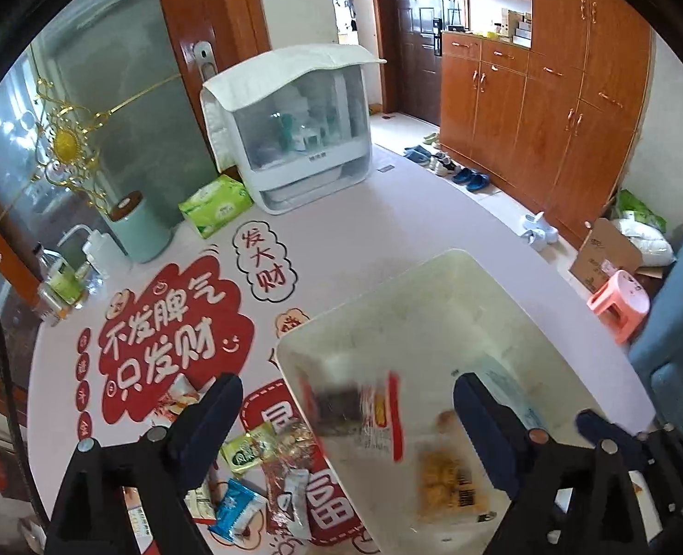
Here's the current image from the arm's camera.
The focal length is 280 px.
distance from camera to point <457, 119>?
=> 168.8 centimeters.
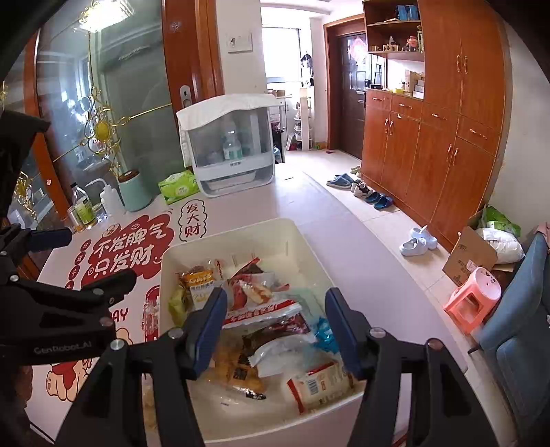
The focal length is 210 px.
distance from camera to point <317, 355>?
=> 22.3 centimeters.
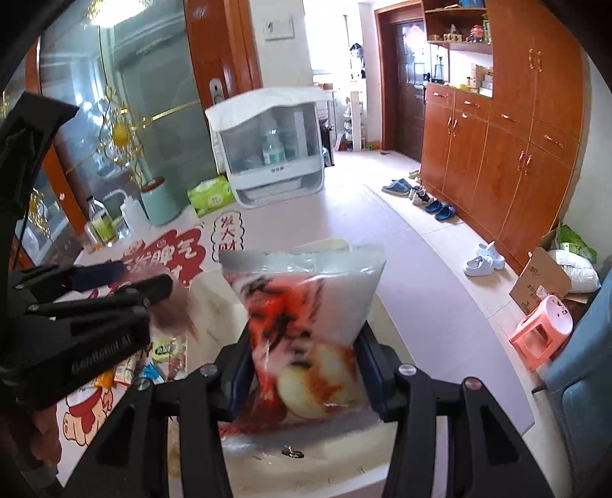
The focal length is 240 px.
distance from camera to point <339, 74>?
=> 232.7 centimeters.
